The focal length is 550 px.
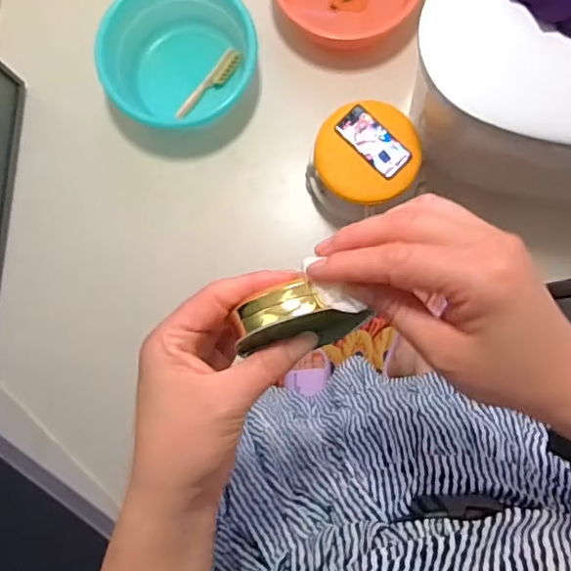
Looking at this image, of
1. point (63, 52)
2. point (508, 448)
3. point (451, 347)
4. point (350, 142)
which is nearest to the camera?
point (451, 347)

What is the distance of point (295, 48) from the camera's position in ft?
4.732

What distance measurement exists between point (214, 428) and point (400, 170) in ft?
3.370

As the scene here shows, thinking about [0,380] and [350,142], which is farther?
[0,380]

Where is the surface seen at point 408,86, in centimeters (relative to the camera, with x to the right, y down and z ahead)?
(29.0, -47.1, 130.0)

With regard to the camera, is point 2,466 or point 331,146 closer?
point 331,146

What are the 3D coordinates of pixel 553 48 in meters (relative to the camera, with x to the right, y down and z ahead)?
(0.467, -0.413, 0.956)

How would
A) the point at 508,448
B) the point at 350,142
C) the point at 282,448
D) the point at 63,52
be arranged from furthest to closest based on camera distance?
1. the point at 63,52
2. the point at 350,142
3. the point at 282,448
4. the point at 508,448

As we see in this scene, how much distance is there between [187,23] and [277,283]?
1.290m

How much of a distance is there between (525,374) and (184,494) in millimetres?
175

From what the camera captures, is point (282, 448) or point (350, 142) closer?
point (282, 448)

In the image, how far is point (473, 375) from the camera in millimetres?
253

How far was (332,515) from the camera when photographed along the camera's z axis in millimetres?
397

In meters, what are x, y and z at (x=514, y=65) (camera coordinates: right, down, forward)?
(0.405, -0.389, 0.969)

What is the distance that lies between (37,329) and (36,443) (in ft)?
0.990

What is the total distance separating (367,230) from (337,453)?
0.785 ft

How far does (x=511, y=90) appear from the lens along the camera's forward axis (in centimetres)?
97.6

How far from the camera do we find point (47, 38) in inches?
63.38

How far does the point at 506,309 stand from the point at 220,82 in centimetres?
134.6

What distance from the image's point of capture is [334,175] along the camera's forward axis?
48.13 inches

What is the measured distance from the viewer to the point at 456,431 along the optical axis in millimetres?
439

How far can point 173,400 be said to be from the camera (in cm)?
27.9

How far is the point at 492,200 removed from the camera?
1.468 meters
